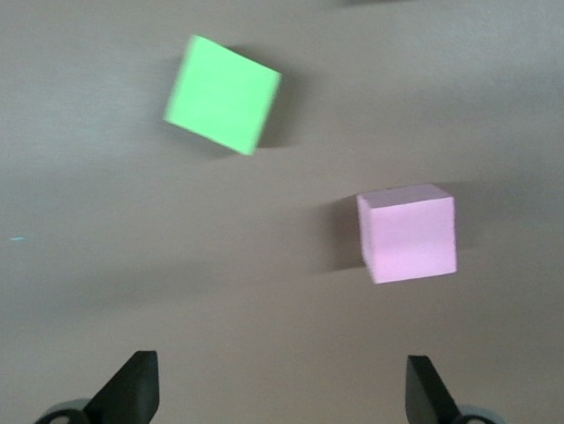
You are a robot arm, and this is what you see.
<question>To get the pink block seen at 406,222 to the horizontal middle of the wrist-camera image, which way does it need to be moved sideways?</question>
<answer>Left.</answer>
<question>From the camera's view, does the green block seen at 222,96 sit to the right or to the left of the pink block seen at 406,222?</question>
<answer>Left.</answer>
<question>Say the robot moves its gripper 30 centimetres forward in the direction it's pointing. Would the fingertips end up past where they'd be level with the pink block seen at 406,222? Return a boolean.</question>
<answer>True</answer>
